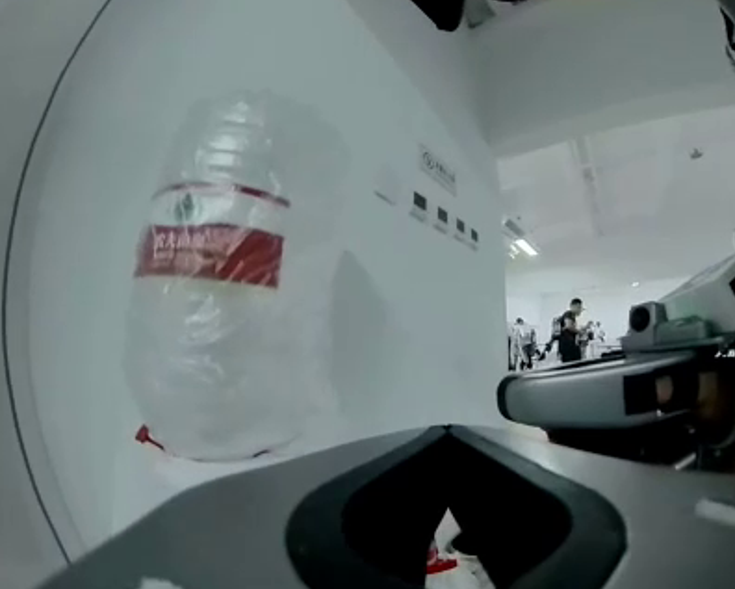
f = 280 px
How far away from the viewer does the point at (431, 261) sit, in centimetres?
~97.5 centimetres.
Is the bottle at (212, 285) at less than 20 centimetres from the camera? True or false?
False.
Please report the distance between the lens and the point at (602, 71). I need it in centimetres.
~93.5 centimetres.
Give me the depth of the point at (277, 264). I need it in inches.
~12.3 inches.
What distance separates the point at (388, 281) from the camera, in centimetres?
~81.4 centimetres.
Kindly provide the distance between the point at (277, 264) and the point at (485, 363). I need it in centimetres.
~111.8 centimetres.
